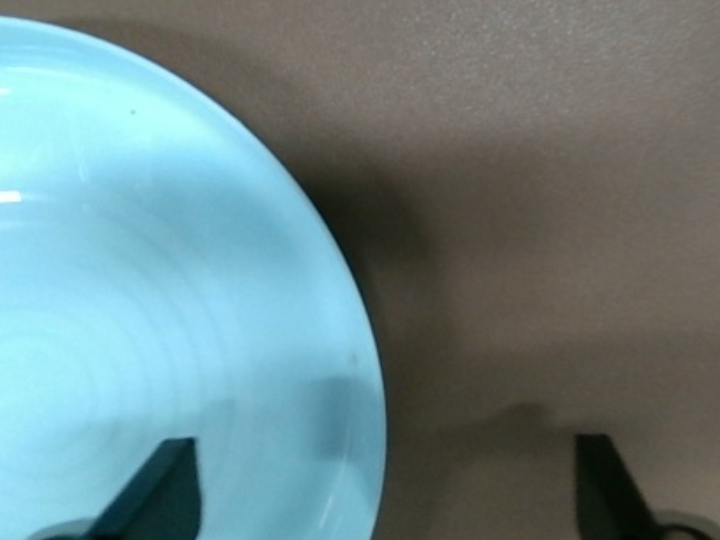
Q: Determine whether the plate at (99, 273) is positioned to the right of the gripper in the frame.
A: No.
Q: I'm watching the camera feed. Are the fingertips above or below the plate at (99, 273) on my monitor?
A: The fingertips appear below the plate at (99, 273) in the picture.
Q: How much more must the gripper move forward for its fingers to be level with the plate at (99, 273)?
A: 0.5 in or so.
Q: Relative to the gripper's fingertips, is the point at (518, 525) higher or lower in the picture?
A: In the picture, the point at (518, 525) appears lower than the gripper's fingertips.
